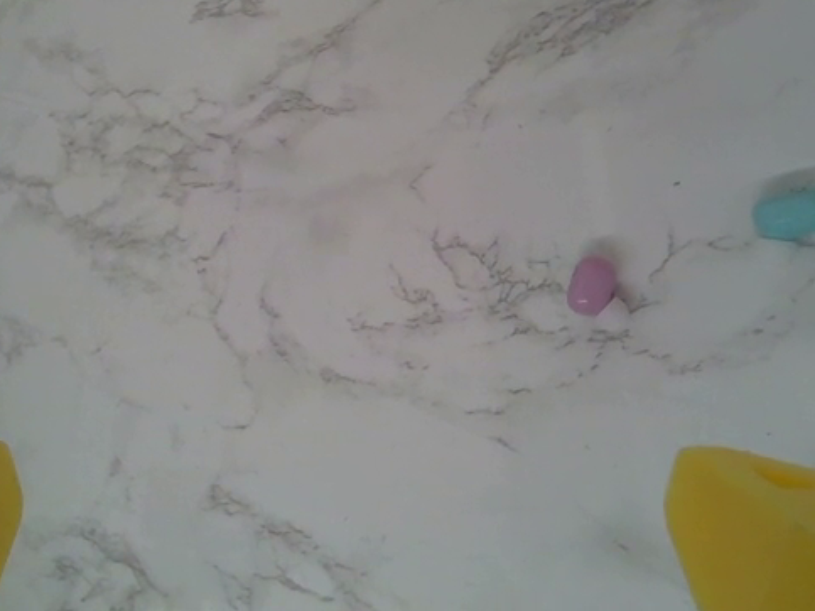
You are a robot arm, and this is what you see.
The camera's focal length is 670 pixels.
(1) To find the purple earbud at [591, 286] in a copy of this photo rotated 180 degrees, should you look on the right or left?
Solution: Left.
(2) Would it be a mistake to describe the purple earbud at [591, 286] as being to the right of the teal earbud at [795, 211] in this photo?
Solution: Yes.
